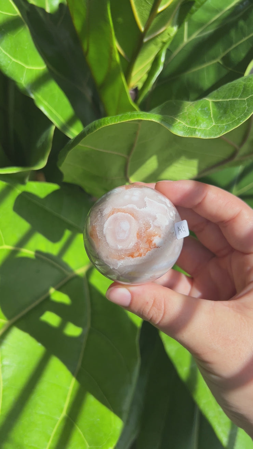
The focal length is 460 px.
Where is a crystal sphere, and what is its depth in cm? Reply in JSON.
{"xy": [132, 234], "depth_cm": 26.9}
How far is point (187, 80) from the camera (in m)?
0.383
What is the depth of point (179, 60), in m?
0.389
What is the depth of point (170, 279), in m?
0.385
